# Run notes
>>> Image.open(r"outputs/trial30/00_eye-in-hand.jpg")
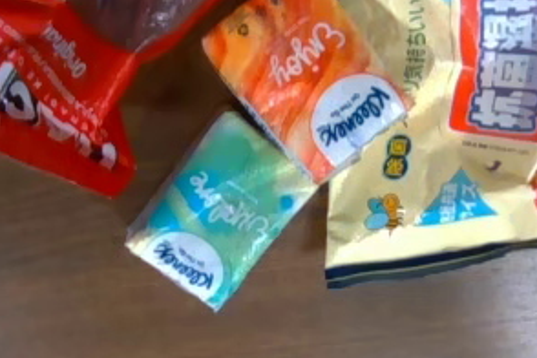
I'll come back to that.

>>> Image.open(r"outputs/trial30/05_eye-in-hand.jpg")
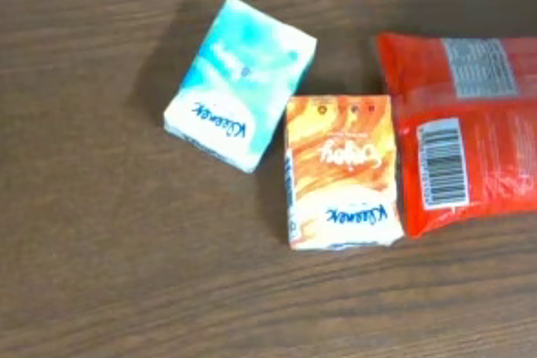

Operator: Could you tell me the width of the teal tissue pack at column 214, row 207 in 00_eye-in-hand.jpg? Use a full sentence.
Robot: The width of the teal tissue pack at column 214, row 207 in 00_eye-in-hand.jpg is 7.2 centimetres.
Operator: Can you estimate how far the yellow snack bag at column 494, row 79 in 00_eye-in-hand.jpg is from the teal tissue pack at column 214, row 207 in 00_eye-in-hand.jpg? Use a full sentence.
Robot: The distance of the teal tissue pack at column 214, row 207 in 00_eye-in-hand.jpg from the yellow snack bag at column 494, row 79 in 00_eye-in-hand.jpg is about 12.6 centimetres.
